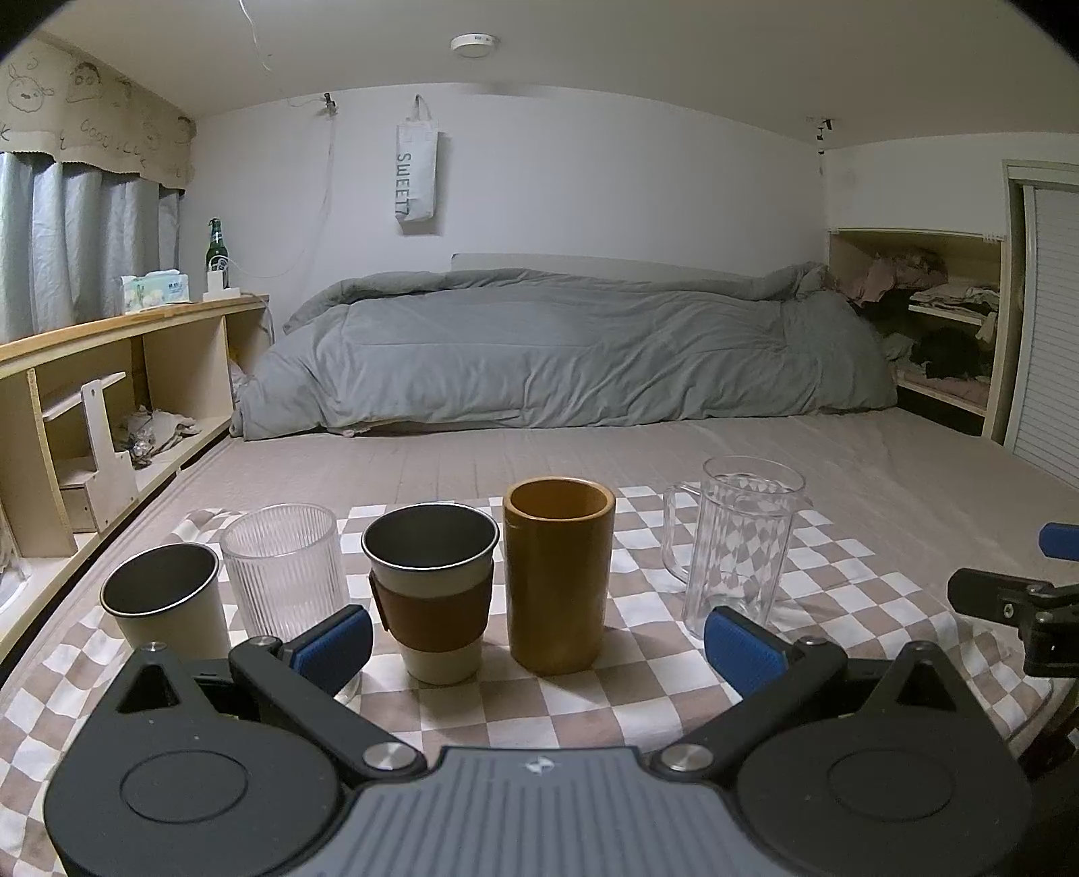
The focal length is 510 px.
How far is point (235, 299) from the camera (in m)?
1.025
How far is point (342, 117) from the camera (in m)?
1.091
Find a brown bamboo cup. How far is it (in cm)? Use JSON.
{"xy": [557, 572], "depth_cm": 29.9}
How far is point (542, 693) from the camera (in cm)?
31.0
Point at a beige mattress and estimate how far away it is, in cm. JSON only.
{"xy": [876, 473], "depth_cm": 86.6}
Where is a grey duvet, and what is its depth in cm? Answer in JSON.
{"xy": [560, 351], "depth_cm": 115.1}
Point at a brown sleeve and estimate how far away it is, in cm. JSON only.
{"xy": [432, 595], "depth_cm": 27.5}
